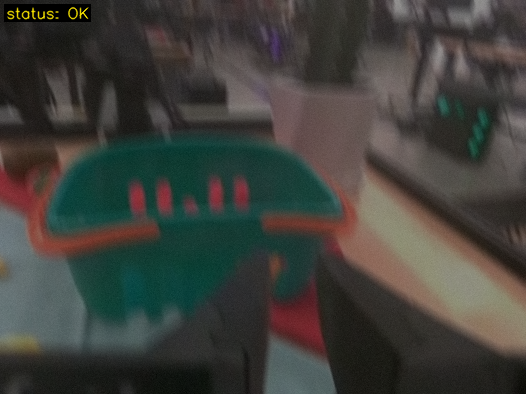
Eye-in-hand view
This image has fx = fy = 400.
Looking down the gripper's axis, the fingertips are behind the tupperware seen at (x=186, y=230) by 146 mm.
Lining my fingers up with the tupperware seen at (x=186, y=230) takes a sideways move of 56 mm to the left.
